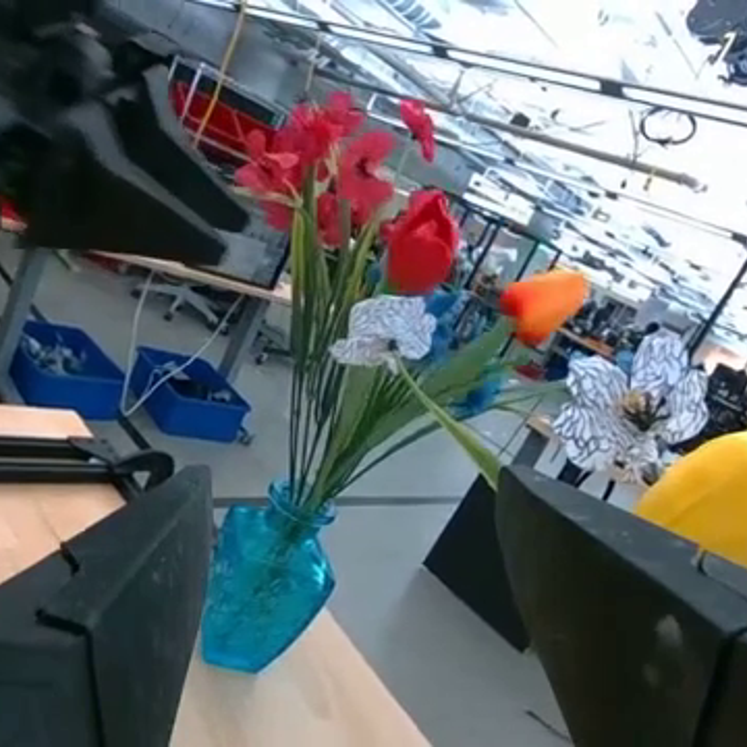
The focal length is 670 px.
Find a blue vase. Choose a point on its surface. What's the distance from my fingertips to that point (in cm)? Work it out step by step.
Where the fingertips would meet: pixel (352, 492), depth ~ 10.9 cm
Blue vase: pixel (272, 577), depth ~ 41.7 cm
Forward = object depth - fingertip depth = 41.7 - 10.9 = 30.8 cm
Right of the fingertips ~ -1.9 cm
Down from the fingertips ~ 10.5 cm
Distance = sqrt(forward**2 + right**2 + down**2) = sqrt(30.8**2 + (-1.9)**2 + 10.5**2) = 32.6 cm
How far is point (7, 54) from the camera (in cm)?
25.1
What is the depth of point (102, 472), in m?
0.859
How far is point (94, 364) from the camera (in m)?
3.032
